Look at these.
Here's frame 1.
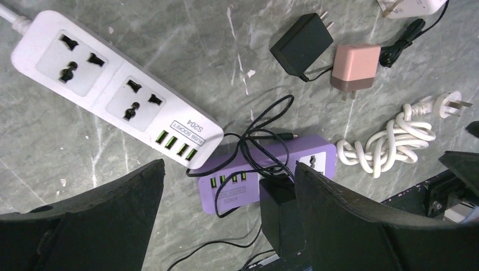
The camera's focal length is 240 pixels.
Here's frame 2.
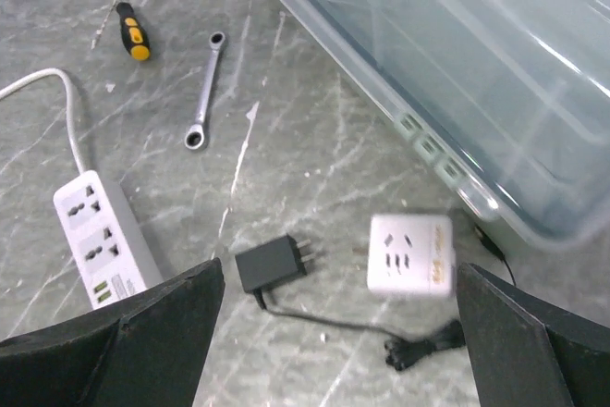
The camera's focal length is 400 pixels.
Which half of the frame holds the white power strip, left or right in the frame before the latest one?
left

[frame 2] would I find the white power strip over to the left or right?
left

